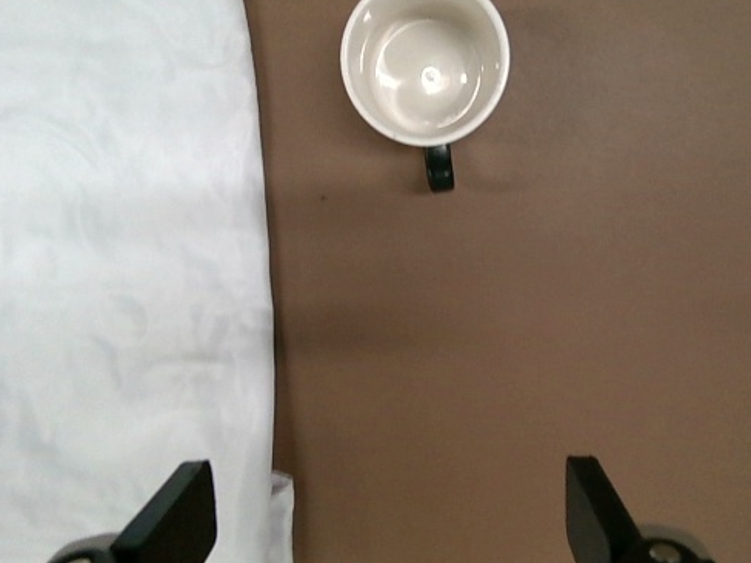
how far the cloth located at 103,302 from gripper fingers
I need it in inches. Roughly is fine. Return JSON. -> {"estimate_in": 15}
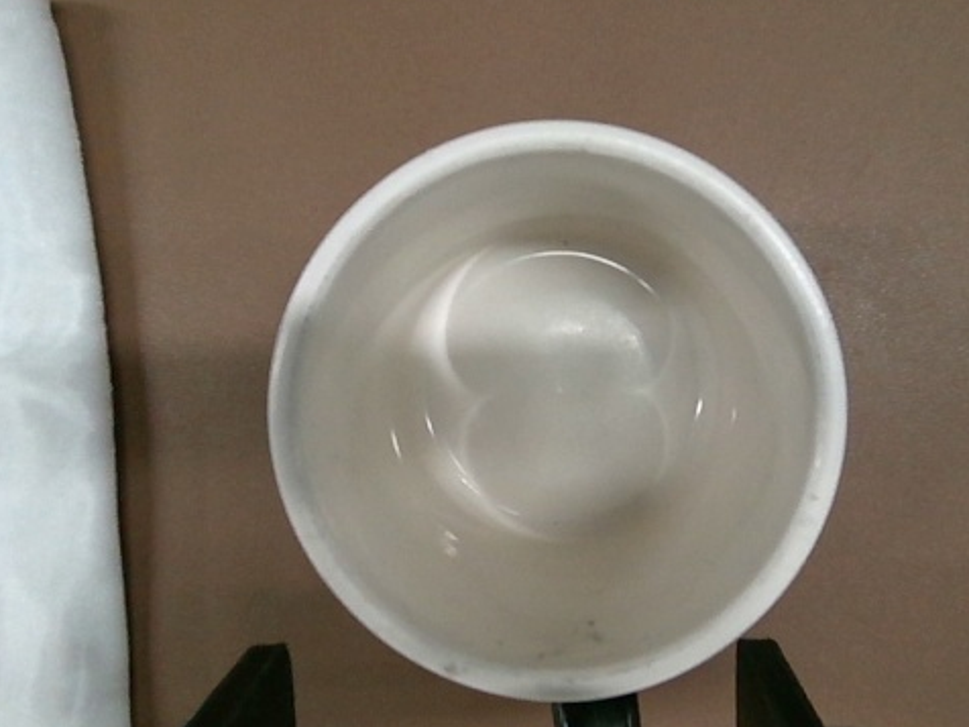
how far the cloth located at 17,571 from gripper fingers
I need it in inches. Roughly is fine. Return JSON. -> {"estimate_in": 6}
